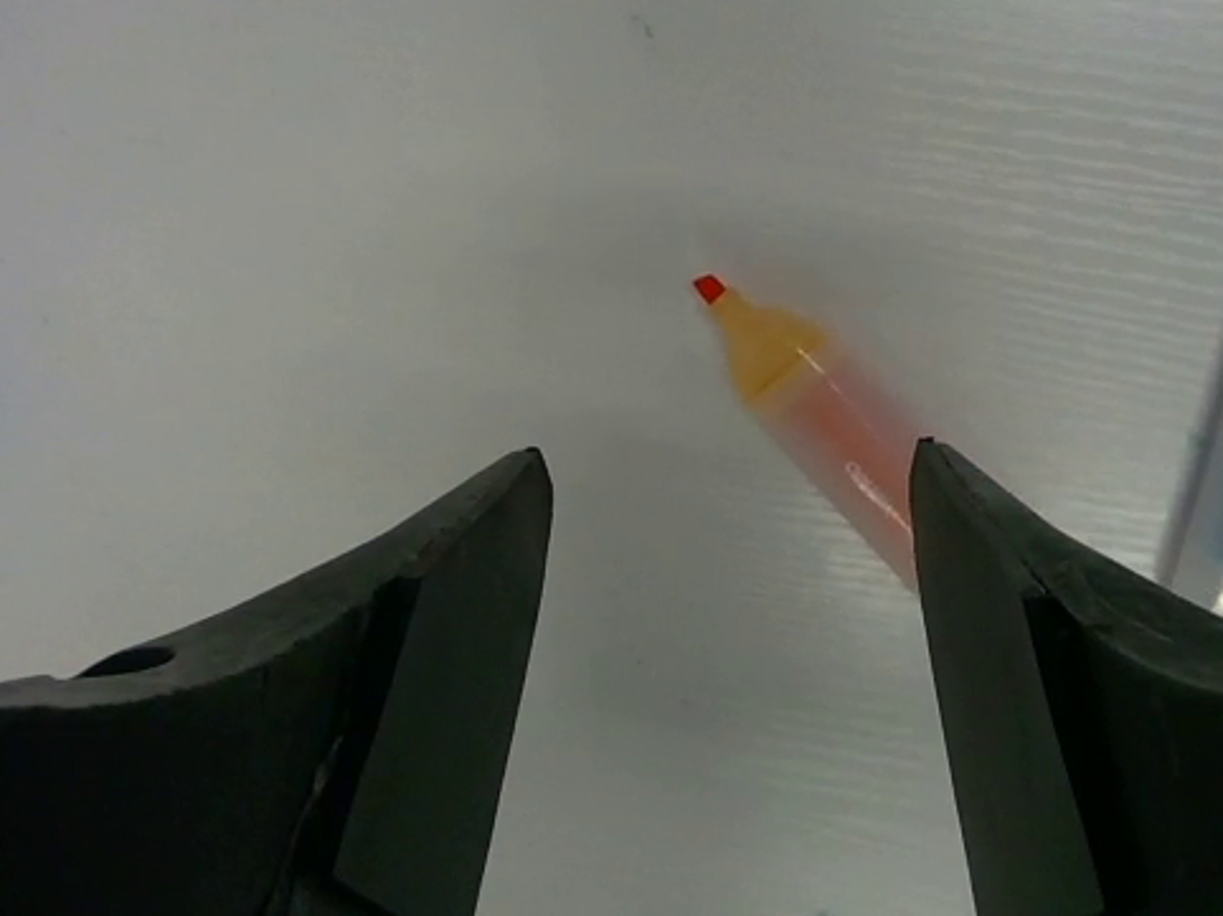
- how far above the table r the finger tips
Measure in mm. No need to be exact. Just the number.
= 70
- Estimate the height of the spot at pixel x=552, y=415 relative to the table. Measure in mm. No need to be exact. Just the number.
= 0
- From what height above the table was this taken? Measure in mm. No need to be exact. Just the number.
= 207
